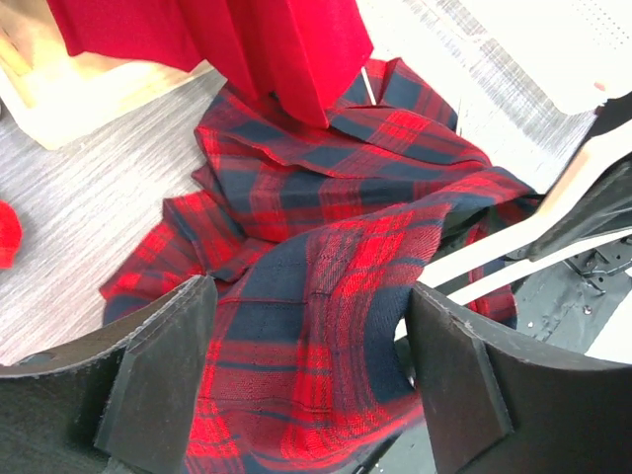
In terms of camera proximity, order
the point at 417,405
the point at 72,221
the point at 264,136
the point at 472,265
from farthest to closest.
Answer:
the point at 72,221, the point at 264,136, the point at 472,265, the point at 417,405

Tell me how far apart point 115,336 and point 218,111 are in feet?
1.19

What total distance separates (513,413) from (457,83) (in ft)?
1.70

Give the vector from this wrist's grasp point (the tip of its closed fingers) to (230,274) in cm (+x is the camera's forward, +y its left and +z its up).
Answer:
(22.0, 7.9, -1.5)

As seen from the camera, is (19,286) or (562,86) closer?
(19,286)

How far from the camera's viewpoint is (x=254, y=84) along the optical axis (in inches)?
13.87

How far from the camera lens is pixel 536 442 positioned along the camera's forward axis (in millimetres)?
64

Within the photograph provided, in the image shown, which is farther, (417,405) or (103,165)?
(103,165)

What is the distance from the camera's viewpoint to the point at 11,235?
34.6 cm

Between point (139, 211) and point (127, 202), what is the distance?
16 millimetres

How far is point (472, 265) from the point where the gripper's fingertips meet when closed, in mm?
88

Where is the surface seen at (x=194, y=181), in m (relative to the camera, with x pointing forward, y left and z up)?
(0.434, 0.138, 0.065)

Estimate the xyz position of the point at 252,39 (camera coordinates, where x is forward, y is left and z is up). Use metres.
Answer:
(0.305, 0.051, 0.159)

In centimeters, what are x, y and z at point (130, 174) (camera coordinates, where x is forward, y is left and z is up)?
(42.7, 20.6, 7.2)

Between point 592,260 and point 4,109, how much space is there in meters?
0.70

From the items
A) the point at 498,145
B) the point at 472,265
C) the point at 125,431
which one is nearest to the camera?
the point at 125,431

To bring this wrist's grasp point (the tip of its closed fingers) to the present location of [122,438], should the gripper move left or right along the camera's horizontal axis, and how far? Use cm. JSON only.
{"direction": "left", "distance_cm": 3.5}

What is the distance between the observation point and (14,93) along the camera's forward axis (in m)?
0.38

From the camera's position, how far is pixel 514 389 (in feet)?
0.22

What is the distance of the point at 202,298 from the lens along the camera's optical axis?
13.1 cm

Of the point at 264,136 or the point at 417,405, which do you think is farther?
the point at 264,136

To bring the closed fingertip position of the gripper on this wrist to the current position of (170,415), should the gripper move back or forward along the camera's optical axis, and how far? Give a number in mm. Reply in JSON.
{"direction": "back", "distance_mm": 48}

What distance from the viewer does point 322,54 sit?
0.29 m

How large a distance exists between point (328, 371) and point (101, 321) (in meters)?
0.34

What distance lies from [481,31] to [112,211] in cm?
52.8

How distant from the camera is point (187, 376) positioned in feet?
0.37

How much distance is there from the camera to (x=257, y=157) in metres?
0.38
